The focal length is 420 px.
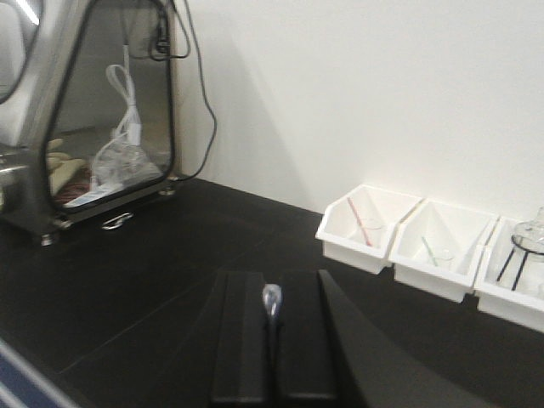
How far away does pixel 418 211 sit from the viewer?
933 millimetres

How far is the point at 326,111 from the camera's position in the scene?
1075 millimetres

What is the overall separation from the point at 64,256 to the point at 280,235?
0.491 meters

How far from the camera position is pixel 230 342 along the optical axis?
8.8cm

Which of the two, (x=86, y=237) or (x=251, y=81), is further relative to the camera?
(x=251, y=81)

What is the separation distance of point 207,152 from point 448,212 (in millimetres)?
731

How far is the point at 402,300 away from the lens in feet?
2.633

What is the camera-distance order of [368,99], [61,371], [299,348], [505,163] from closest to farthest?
1. [299,348]
2. [61,371]
3. [505,163]
4. [368,99]

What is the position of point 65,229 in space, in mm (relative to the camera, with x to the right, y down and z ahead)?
(-474, 89, 971)

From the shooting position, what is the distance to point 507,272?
2.672 feet

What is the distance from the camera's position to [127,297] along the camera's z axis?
0.790 meters

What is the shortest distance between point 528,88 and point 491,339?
18.94 inches

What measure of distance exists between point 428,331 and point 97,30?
3.094 feet

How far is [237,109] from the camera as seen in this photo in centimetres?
123.1

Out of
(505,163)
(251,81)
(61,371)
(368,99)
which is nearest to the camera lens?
(61,371)

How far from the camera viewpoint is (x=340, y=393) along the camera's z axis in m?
0.075

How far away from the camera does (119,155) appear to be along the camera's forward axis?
3.686ft

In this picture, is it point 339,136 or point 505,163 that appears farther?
point 339,136

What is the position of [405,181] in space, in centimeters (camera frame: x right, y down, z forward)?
(32.2, -2.4, 101.3)

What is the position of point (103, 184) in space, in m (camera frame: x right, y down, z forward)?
(-0.445, -0.017, 1.115)

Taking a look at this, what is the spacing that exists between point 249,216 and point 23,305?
55.9cm

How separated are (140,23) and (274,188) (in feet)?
1.838

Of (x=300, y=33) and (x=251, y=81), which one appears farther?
(x=251, y=81)
